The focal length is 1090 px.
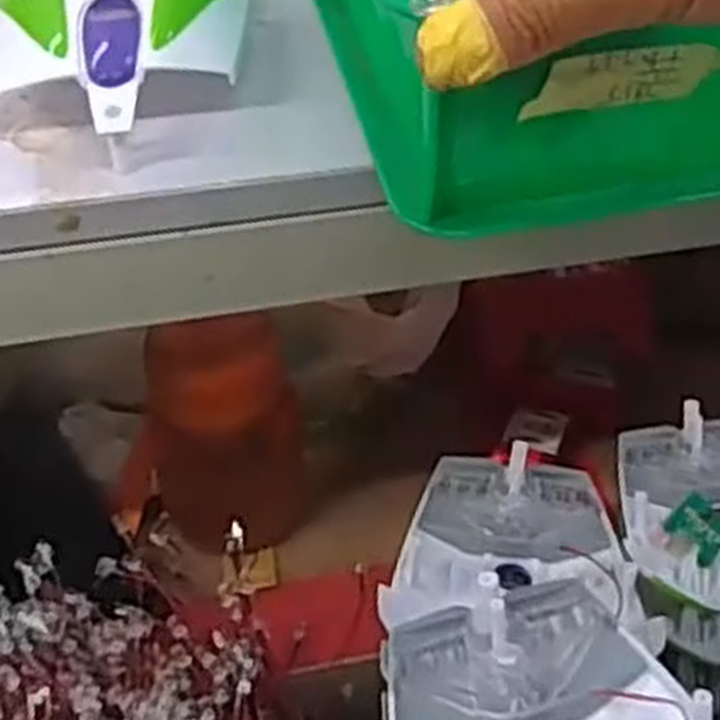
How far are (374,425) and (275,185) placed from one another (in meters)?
0.283

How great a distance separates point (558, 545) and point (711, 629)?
67 mm

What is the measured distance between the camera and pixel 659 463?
48.9 cm

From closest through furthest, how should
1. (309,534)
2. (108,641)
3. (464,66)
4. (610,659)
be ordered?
(464,66) → (610,659) → (108,641) → (309,534)

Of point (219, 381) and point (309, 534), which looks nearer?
point (219, 381)

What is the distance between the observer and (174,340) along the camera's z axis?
50.0 cm

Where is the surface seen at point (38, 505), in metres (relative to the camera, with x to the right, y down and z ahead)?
(-0.188, 0.084, 0.680)

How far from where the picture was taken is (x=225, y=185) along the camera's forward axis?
1.150ft

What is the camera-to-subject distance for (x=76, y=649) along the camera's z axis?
49.2 cm

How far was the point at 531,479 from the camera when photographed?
48.0 cm

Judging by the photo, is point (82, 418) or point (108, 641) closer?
point (108, 641)

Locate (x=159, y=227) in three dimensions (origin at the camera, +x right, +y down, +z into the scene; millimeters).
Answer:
(-64, -43, 357)

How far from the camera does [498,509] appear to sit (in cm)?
46.7

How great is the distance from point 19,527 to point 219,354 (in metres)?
0.239

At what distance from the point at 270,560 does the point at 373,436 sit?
8.8cm

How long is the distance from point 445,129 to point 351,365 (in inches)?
11.83

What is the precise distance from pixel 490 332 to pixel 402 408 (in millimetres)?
66

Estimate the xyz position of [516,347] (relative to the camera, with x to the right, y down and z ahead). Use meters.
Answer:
(0.089, -0.007, 0.619)

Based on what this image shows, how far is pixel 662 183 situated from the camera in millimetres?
320

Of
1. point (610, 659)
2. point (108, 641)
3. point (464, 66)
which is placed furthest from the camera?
point (108, 641)

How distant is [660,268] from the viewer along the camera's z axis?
62.3 centimetres

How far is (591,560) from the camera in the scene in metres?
0.451

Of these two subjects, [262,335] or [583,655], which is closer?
[583,655]
